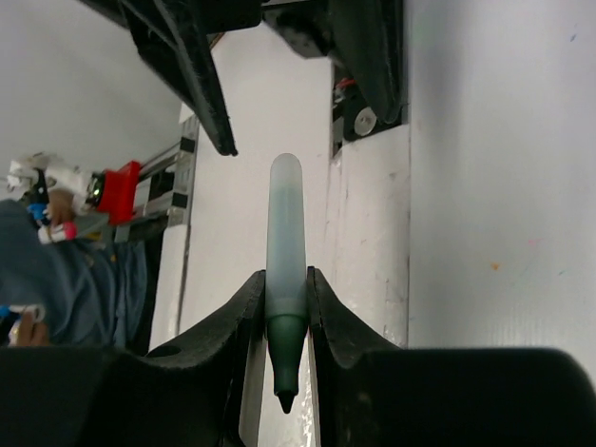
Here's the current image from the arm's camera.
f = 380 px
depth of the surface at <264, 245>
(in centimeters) 50.5 centimeters
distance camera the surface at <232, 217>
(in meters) 0.593 meters
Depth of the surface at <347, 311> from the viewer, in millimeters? 97 millimeters
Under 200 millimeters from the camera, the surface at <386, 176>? no
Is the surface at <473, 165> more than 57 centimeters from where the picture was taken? no
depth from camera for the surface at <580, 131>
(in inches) 9.5 inches
